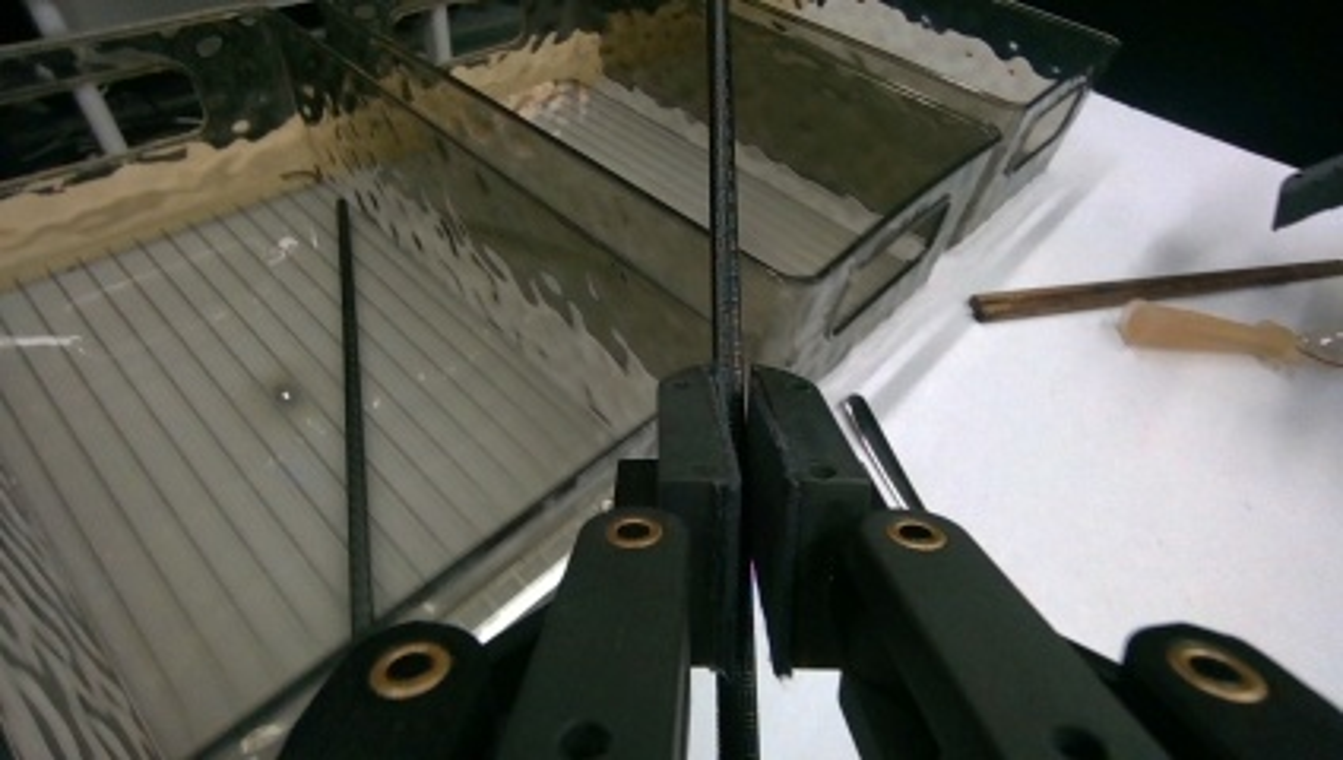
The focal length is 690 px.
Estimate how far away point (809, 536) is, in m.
0.077
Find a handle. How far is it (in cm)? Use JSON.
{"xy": [1154, 324], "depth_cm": 31.1}
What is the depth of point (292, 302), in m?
0.270
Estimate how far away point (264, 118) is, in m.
0.300
